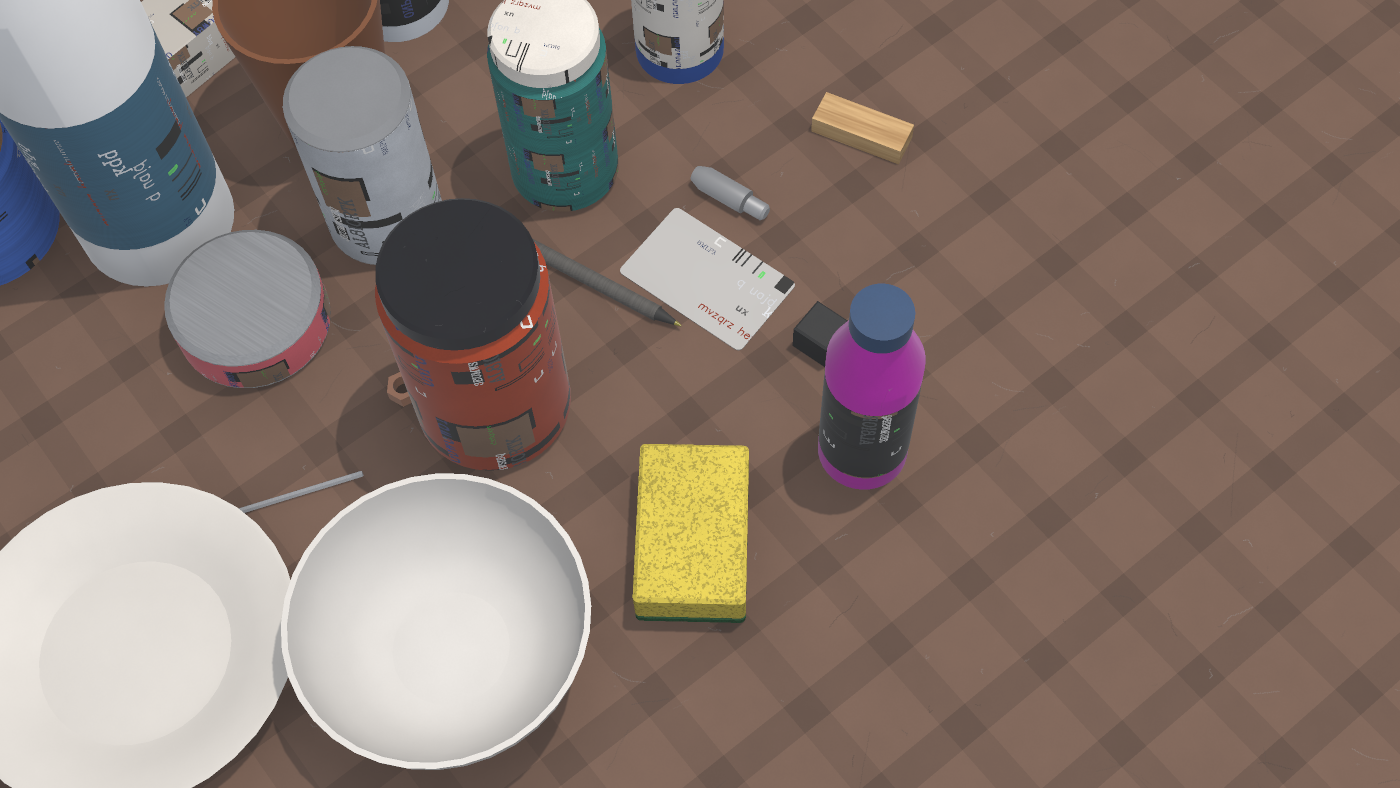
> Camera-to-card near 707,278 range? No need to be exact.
100 centimeters, roughly.
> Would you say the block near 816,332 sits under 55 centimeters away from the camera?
No
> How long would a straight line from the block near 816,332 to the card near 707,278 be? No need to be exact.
About 8 centimeters.
